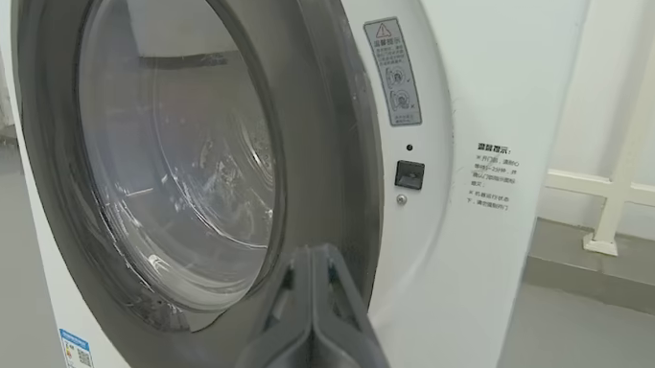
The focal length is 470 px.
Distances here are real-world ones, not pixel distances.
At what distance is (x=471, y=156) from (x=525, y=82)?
60 mm

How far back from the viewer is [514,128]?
1.109ft

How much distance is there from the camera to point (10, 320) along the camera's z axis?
0.908 metres

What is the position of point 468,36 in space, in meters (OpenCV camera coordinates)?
(0.095, -0.100, 0.335)

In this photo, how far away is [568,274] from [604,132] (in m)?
0.357

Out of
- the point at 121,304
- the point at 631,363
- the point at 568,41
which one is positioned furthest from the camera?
the point at 631,363

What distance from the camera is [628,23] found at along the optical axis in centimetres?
111.5

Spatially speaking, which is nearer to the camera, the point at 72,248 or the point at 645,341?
the point at 72,248

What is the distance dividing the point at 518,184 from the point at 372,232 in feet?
0.473

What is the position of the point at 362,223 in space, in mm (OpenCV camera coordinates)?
(18, 22, 258)

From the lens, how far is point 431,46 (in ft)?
1.174

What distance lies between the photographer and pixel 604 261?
115.4cm

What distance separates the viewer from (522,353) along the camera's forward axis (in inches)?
36.34

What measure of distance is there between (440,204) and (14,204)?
157.7 centimetres

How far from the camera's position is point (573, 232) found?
4.236ft

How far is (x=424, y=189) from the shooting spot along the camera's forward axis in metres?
0.393

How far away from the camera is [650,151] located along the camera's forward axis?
3.842 feet

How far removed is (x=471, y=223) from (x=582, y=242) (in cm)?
103.4

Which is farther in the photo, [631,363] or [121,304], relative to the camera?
[631,363]

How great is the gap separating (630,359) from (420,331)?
29.93 inches

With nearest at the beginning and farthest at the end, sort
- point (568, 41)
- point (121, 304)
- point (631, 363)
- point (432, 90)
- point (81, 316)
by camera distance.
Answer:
point (568, 41) → point (432, 90) → point (121, 304) → point (81, 316) → point (631, 363)

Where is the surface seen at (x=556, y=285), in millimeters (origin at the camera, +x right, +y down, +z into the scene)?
(549, 246, 1153)

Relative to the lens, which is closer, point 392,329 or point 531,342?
point 392,329
